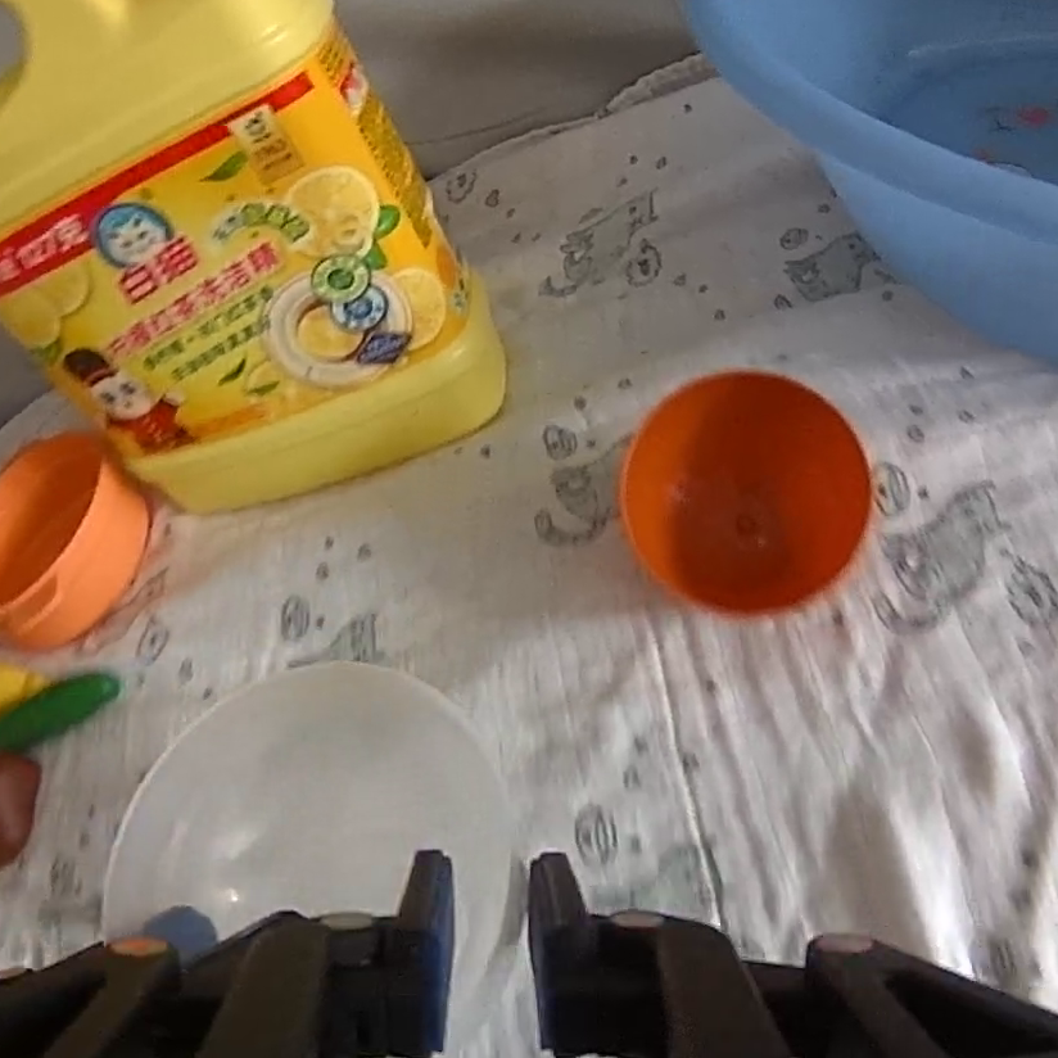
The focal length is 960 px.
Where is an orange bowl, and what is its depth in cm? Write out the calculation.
Pixel: (749, 483)
Opposite edges: (620, 492), (871, 492)
Size in the image = 871 - 620 = 251 px
Physical size ≈ 6.5 cm
Distance = focal length · physical size / size in the image = 960 · 6.5 / 251 = 24.9 cm
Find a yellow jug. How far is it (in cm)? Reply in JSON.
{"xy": [185, 199], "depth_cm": 23.9}
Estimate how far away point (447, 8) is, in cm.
33.1
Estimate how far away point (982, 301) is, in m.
0.24
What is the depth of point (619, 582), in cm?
27.4
